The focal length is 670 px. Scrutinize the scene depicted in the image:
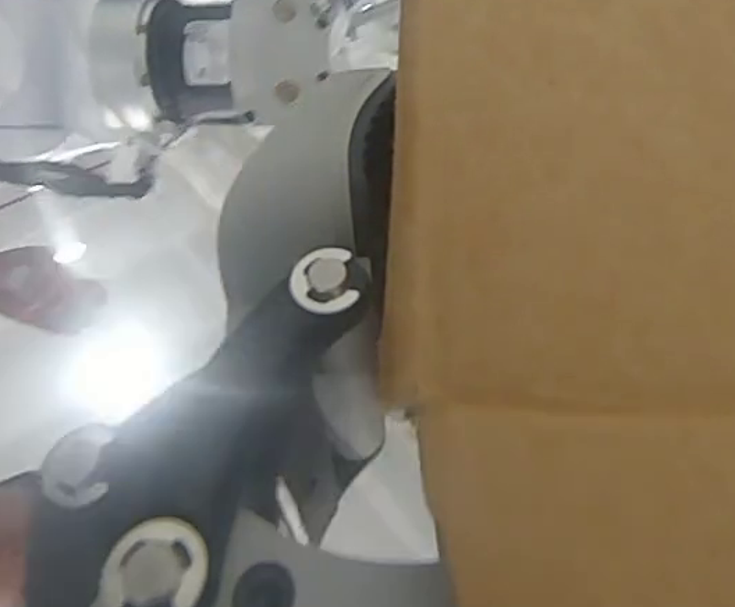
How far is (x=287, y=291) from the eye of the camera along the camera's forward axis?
8.5 centimetres

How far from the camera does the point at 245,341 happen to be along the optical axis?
0.271 feet

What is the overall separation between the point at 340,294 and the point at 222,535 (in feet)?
0.092

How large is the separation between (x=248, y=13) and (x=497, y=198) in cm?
25.8

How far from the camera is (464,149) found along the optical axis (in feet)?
0.254

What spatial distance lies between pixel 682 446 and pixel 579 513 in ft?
0.040

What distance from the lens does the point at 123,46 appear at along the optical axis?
0.291m

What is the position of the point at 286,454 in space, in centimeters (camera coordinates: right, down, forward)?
(-0.9, 1.6, 8.0)

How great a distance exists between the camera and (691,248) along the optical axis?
7.3 cm

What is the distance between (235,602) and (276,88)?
0.267m

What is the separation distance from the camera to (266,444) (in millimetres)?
78

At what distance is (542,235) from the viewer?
0.245 ft

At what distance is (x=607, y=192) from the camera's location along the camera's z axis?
0.248 ft

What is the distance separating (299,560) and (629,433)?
0.034m

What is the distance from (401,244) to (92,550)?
0.142ft

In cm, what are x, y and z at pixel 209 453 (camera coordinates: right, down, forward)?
(-1.6, 1.5, 7.5)

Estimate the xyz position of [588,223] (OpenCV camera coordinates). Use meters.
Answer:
(0.025, -0.009, 0.075)

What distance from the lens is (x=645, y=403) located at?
70mm
